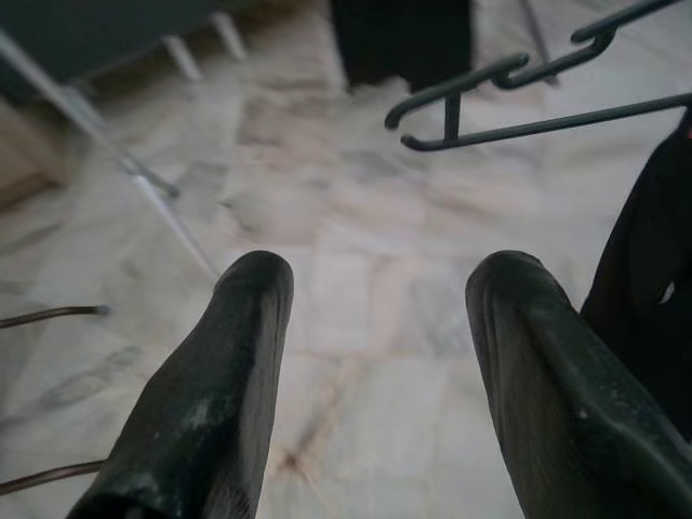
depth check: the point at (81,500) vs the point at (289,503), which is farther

point at (289,503)

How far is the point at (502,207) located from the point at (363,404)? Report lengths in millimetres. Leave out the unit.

543

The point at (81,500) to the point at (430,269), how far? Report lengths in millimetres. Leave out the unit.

923

